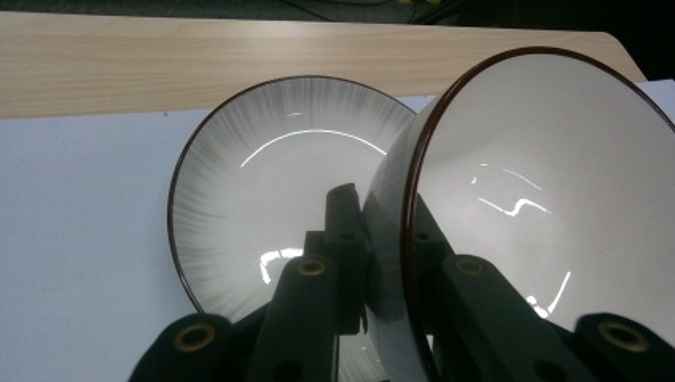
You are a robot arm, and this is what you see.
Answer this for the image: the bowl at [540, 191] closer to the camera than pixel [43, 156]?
yes
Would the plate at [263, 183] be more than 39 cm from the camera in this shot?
no
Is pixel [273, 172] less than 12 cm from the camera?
no
